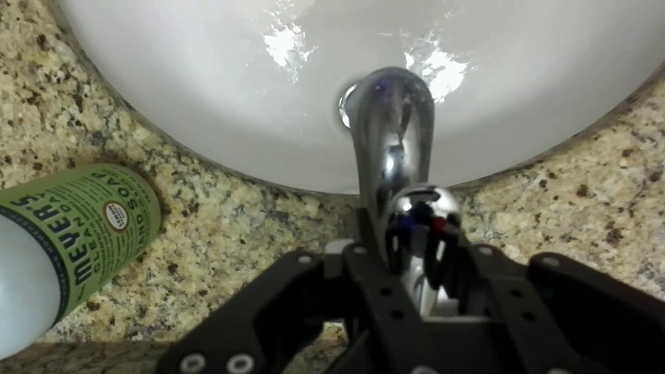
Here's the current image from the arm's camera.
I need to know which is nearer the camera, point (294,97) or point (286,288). point (286,288)
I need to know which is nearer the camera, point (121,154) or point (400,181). point (400,181)
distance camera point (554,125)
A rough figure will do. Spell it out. twenty-three centimetres
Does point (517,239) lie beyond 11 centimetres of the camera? yep
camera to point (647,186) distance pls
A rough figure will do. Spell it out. twenty-four centimetres
